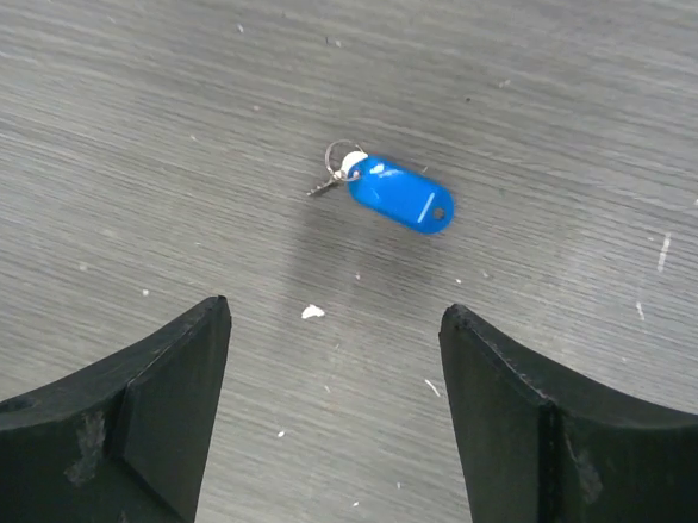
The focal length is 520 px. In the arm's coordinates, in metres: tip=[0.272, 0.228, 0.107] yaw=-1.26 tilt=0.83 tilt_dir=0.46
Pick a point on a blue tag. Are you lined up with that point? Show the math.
Blue tag: pixel (388, 190)
Spot straight below the gripper: (366, 282)
Gap right in the picture ≈ 0.010 m
Gap up in the picture ≈ 0.041 m
Picture right, in the arm's axes = (cos(yaw), sin(yaw)) = (cos(-1.26), sin(-1.26)) = (0.306, -0.952)
Picture up, in the arm's axes = (-sin(yaw), cos(yaw)) = (0.952, 0.306)
Move = gap right × picture right + gap up × picture up = 0.010 × (0.306, -0.952) + 0.041 × (0.952, 0.306) = (0.042, 0.003) m
New position = tip + move = (0.272, 0.228) + (0.042, 0.003) = (0.314, 0.231) m
Distance to move = √(0.042² + 0.003²) = 0.042 m
Lined up (within 0.02 m)? 0.042 ≥ 0.02, so no
